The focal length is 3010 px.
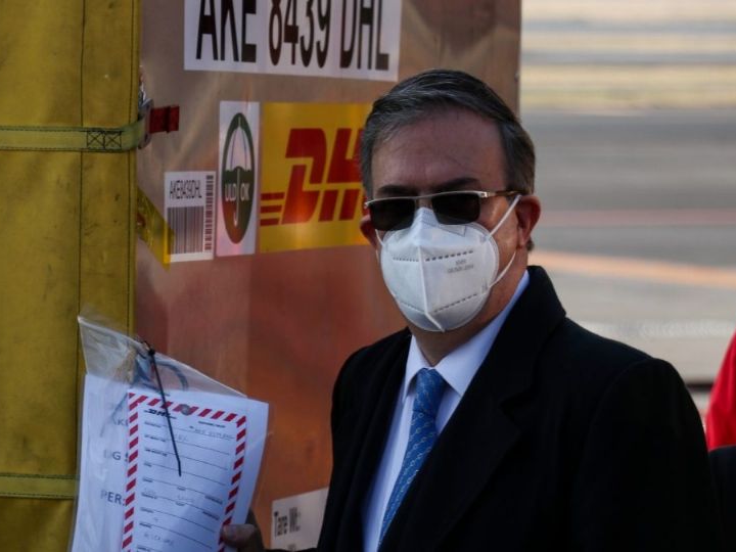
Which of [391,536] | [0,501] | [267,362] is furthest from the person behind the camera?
[267,362]

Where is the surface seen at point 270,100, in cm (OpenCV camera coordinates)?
(-20, -36, 617)

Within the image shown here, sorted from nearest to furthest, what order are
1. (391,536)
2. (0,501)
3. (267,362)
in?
1. (391,536)
2. (0,501)
3. (267,362)

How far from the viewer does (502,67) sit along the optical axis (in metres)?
8.13

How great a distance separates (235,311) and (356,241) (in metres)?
0.98

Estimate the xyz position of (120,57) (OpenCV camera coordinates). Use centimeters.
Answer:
(-43, -38, 517)

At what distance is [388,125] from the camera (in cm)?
479

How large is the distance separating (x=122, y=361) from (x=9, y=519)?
0.45 metres

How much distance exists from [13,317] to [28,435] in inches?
8.5

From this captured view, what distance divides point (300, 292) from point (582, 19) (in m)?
70.9

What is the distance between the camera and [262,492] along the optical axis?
6304mm

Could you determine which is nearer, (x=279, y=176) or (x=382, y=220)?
(x=382, y=220)

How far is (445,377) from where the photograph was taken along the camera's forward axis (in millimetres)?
4688

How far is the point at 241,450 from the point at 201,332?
34.8 inches

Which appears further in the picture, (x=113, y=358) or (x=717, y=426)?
(x=717, y=426)

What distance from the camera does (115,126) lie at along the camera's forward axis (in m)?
5.19

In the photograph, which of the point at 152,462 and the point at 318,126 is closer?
the point at 152,462

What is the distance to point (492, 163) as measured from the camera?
4.70 meters

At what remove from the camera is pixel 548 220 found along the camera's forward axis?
31.7 meters

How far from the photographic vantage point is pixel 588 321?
22307 millimetres

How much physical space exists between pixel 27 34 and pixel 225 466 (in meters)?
0.87

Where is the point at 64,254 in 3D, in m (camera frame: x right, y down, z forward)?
(-0.53, -0.04, 5.25)

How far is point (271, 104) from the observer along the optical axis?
618 cm
